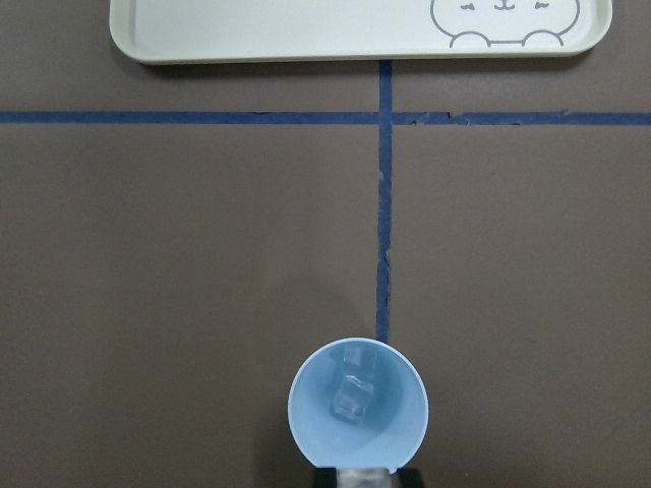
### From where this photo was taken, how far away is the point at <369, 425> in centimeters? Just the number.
31.9

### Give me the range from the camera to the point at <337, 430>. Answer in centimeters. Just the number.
31.2

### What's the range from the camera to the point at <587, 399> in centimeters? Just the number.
33.1

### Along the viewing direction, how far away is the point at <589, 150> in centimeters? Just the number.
34.7

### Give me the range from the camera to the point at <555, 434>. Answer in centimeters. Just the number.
32.9

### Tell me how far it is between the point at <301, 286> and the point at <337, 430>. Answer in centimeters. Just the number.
10.2

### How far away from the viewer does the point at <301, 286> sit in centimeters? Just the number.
34.8

